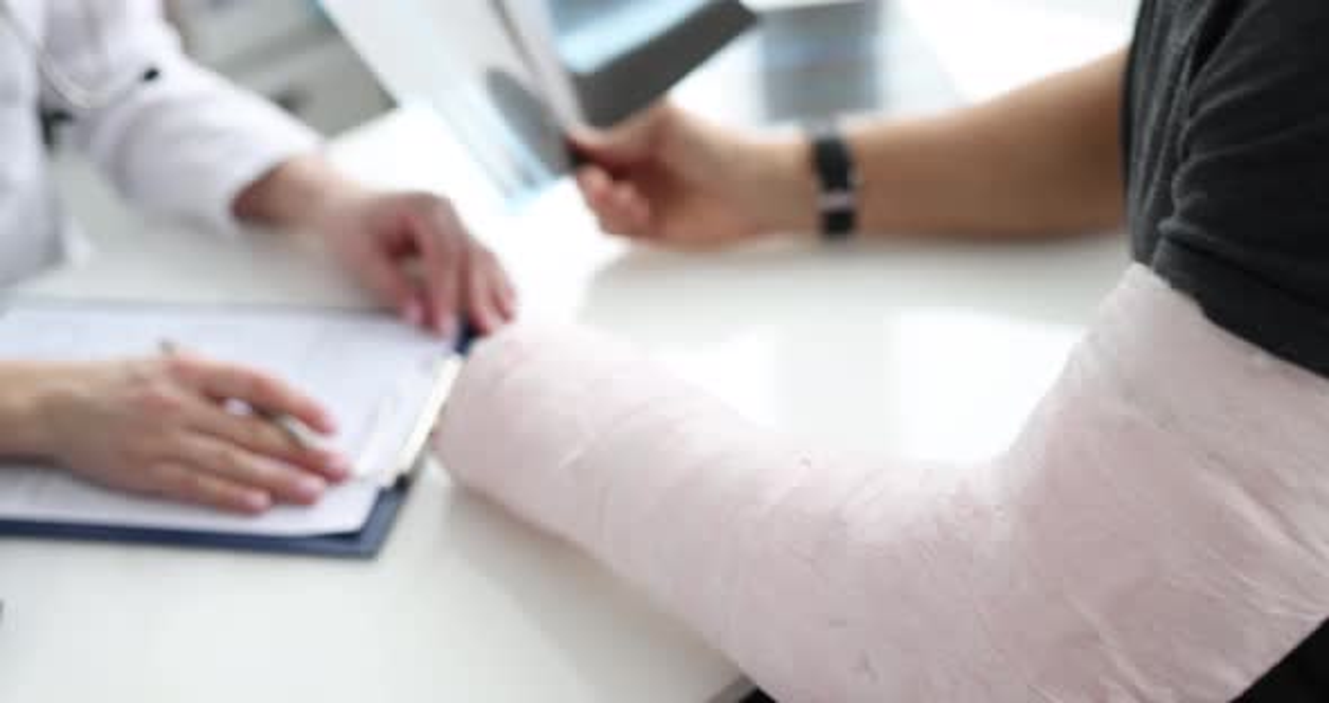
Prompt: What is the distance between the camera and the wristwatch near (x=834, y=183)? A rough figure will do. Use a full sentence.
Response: Measured from the camera, the wristwatch near (x=834, y=183) is 104 cm away.

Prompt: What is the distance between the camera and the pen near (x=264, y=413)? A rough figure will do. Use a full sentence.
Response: Measured from the camera, the pen near (x=264, y=413) is 91 cm away.

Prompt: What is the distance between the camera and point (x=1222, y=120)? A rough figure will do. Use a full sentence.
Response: Measured from the camera, point (x=1222, y=120) is 67 cm away.

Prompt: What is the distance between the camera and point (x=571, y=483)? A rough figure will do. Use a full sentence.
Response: Measured from the camera, point (x=571, y=483) is 84 cm away.

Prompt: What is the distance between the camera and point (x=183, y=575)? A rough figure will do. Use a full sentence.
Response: Measured from the camera, point (x=183, y=575) is 86 cm away.

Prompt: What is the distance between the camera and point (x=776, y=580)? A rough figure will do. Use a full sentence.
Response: Measured from the camera, point (x=776, y=580) is 78 cm away.

